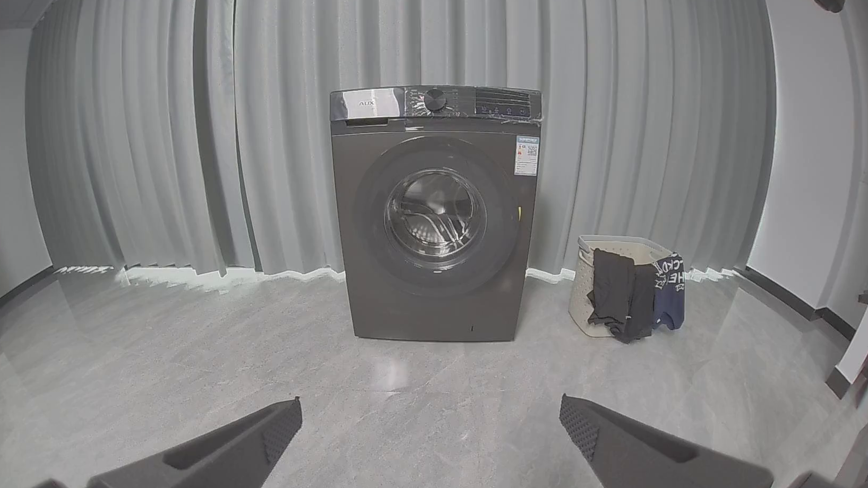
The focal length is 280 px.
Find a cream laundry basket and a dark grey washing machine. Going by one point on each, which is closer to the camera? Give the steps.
Cream laundry basket: at (639, 249), depth: about 103.9 cm
Dark grey washing machine: at (434, 167), depth: about 72.3 cm
Compare the depths: 72.3 < 103.9
Closer: dark grey washing machine
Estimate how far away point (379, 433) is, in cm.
65.2
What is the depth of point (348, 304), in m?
1.244
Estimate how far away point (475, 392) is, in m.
0.776
